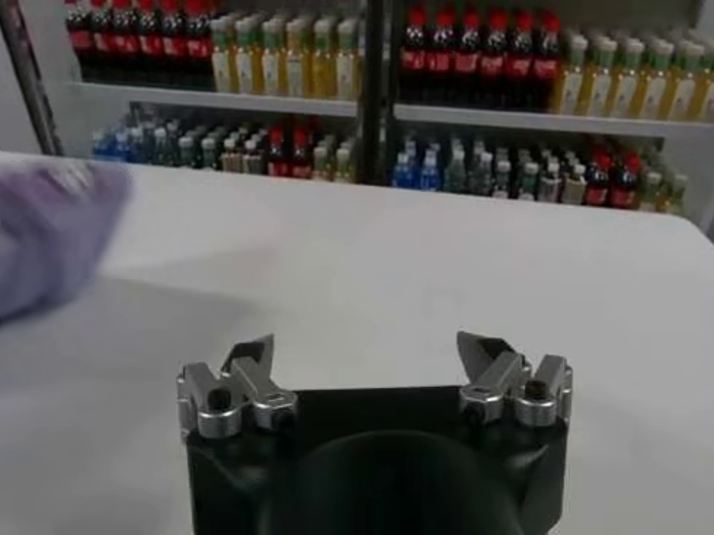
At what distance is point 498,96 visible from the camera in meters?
1.342

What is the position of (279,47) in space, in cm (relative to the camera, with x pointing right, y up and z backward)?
(-21.6, 62.0, -137.2)

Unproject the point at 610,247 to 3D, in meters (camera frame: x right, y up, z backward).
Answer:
(0.284, 0.022, -0.527)

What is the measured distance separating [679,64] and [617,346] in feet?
3.966

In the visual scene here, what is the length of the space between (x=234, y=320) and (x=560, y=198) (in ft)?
4.152

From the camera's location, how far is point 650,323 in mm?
413

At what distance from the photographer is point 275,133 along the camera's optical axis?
149.7 centimetres

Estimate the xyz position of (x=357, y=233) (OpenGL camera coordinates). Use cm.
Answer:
(0.1, 3.8, -54.5)

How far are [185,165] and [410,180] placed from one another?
718mm

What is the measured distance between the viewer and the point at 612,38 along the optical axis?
4.206 ft

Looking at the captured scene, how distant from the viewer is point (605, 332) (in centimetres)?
40.1

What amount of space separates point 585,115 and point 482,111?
28.9 centimetres

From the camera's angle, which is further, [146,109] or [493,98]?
[146,109]

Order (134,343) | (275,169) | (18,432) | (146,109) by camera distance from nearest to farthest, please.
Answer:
1. (18,432)
2. (134,343)
3. (275,169)
4. (146,109)

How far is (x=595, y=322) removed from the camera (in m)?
0.414

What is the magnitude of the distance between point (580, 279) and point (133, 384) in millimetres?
408

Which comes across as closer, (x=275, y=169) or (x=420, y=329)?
(x=420, y=329)

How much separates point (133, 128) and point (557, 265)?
155.6 cm

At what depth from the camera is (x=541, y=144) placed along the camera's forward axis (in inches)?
60.99

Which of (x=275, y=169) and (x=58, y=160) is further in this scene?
(x=275, y=169)

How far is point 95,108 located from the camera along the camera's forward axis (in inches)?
63.75

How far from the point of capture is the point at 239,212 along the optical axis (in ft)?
1.911

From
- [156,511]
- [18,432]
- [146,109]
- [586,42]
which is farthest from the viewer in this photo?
[146,109]
